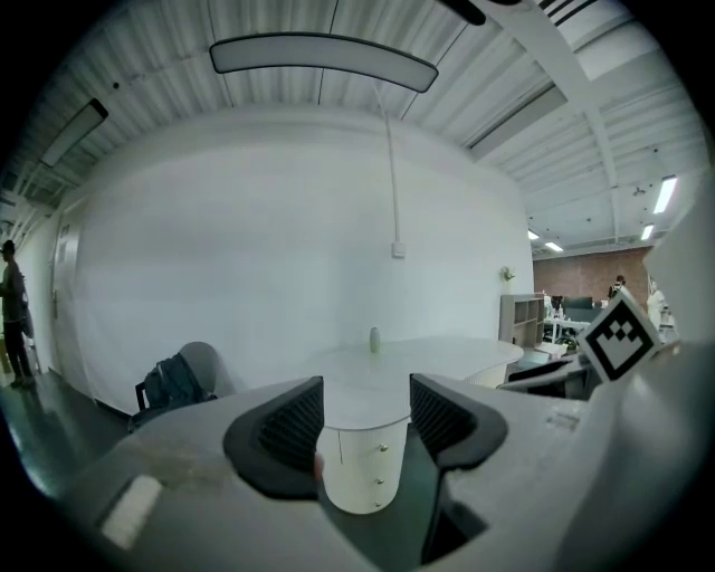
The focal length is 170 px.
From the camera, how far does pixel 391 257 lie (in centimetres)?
100.6

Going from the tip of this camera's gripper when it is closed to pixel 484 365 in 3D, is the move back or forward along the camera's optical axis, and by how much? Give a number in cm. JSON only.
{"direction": "forward", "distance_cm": 45.7}

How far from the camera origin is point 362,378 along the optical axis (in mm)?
566

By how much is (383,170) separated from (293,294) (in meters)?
1.00

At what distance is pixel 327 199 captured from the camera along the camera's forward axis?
914mm

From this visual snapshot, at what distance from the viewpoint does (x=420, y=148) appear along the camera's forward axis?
111.2 cm

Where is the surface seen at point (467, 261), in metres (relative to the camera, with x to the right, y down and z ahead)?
(0.827, -0.207, 1.176)

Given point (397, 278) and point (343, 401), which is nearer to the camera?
point (343, 401)

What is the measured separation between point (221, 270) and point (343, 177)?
2.948 feet

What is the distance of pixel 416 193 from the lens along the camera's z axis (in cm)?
107.3

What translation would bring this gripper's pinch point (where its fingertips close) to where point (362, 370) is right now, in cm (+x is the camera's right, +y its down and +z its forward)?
(-0.2, 27.2, 52.0)

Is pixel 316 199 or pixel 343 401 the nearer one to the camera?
pixel 343 401

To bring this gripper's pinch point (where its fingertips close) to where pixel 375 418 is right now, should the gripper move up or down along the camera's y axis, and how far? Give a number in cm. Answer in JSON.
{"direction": "down", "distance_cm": 26.5}

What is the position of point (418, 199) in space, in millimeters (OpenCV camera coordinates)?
(405, -630, 1076)

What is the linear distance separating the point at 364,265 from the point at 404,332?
0.48 m

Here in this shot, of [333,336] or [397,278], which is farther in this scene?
[397,278]

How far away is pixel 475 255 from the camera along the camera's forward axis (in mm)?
1203

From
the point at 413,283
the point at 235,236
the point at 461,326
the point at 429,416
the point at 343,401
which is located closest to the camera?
the point at 429,416

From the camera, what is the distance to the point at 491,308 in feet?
4.08

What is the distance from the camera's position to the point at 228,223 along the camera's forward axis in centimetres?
76.5

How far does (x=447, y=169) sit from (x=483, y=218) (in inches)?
21.15

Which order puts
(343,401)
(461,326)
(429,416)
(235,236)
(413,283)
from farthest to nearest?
(461,326), (413,283), (235,236), (343,401), (429,416)

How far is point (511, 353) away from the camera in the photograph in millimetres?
637

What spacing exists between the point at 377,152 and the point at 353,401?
4.661 feet

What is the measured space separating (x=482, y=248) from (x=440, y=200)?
543mm

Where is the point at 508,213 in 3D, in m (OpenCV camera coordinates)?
(1.612, -0.815, 1.399)

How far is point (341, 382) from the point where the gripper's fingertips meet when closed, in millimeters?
509
